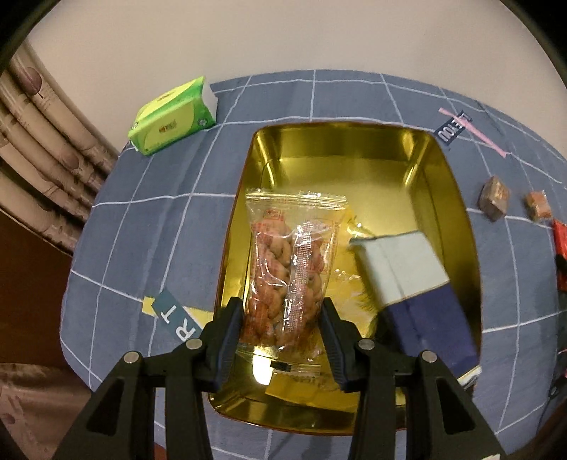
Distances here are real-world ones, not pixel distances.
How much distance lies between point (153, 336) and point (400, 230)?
25.1 cm

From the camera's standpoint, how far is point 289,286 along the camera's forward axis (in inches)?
4.10

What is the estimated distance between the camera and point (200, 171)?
242 mm

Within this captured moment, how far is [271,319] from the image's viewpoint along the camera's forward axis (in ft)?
0.340

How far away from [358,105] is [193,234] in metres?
0.271

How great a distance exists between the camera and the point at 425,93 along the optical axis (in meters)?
0.244

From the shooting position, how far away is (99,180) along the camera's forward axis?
1.833ft

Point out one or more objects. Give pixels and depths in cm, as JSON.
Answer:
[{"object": "open gold tin", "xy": [354, 173], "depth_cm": 20.0}, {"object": "green tissue pack", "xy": [174, 117], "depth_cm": 24.4}]

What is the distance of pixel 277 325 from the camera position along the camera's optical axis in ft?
0.338

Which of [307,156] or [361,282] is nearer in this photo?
[361,282]

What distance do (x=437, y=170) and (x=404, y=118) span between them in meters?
0.130

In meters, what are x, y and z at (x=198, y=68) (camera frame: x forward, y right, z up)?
(0.324, -0.172, 0.373)

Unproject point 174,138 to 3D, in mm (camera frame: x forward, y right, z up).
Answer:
(276, -161, 163)

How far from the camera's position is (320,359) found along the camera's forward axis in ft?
0.340

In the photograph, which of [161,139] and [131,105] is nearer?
[161,139]

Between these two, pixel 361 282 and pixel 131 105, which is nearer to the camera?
pixel 361 282

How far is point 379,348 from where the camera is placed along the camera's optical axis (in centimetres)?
7.1

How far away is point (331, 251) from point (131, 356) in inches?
4.08
